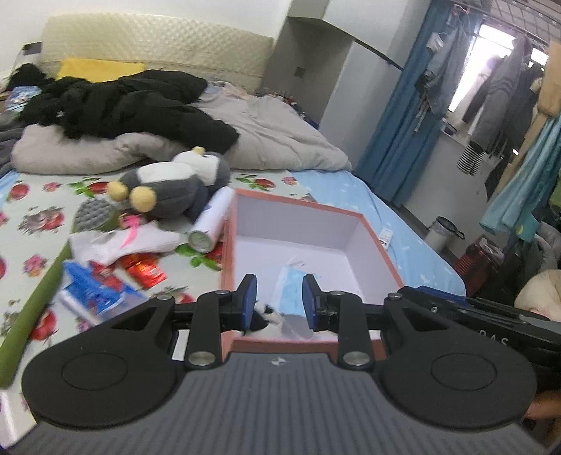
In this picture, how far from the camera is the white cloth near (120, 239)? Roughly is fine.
about 0.44 meters
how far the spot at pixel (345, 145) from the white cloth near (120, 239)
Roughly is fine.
about 2.32 meters
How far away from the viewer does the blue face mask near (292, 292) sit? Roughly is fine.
about 0.50 meters
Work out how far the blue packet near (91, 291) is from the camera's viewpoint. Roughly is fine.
about 0.30 meters
